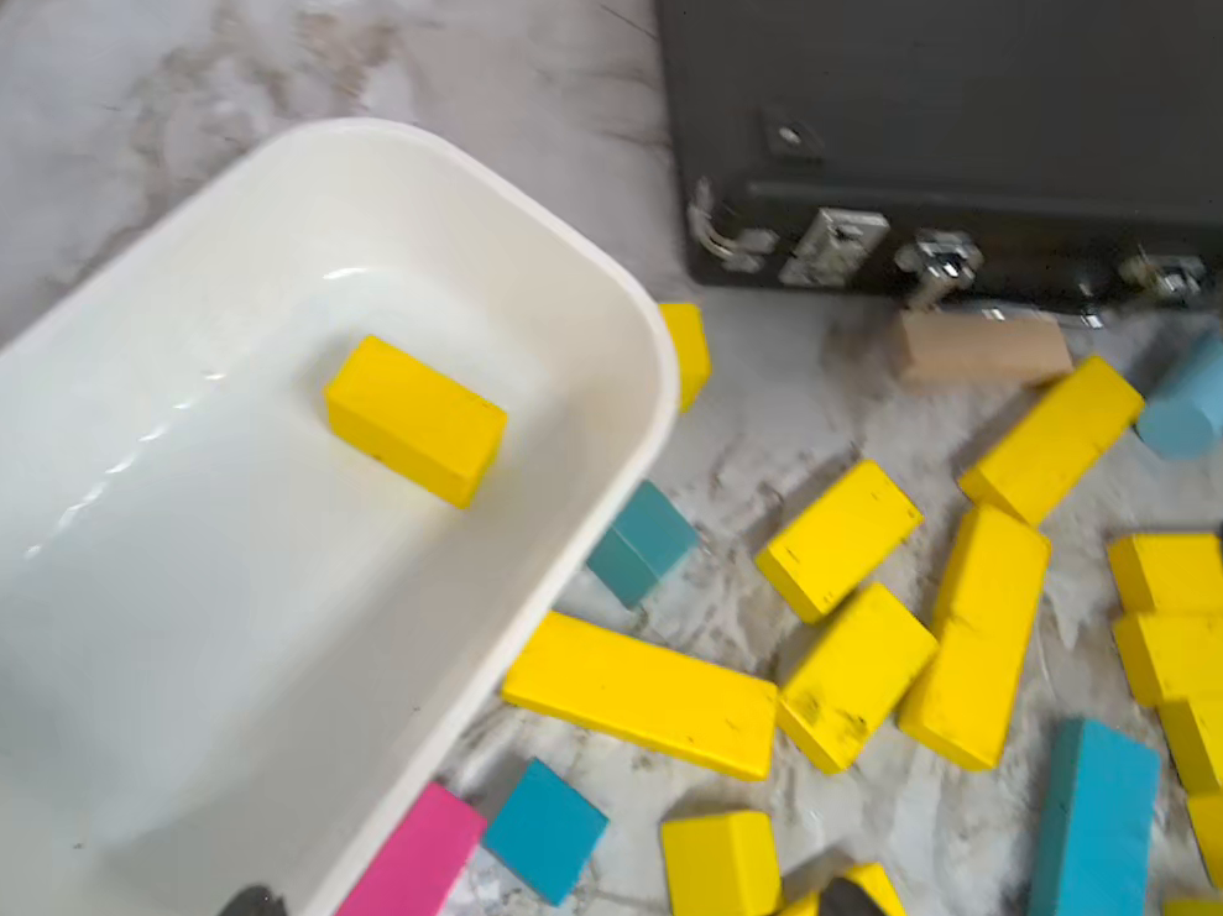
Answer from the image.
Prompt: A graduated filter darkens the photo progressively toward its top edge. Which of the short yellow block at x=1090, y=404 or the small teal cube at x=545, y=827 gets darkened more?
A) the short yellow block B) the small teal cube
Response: A) the short yellow block

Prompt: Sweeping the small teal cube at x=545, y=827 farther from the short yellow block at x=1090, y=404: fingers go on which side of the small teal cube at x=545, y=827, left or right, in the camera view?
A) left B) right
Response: B) right

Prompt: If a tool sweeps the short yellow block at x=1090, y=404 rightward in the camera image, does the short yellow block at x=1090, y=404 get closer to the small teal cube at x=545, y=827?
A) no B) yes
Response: A) no

